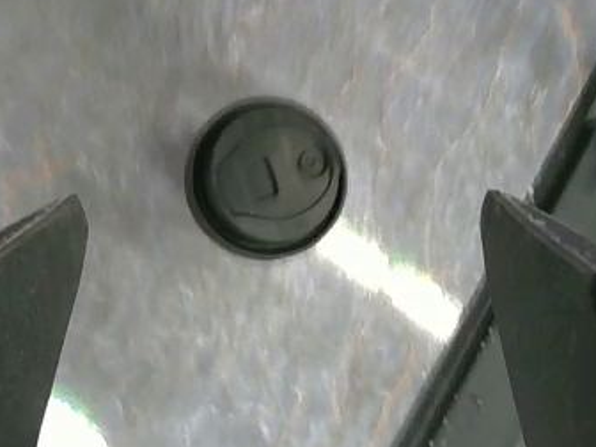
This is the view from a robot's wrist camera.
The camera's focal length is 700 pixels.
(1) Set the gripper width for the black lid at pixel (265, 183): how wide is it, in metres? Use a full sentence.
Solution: To grasp the black lid at pixel (265, 183), the gripper must open about 0.084 m.
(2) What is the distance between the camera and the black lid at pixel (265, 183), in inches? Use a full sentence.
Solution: The camera sees the black lid at pixel (265, 183) at a depth of 14.3 in.
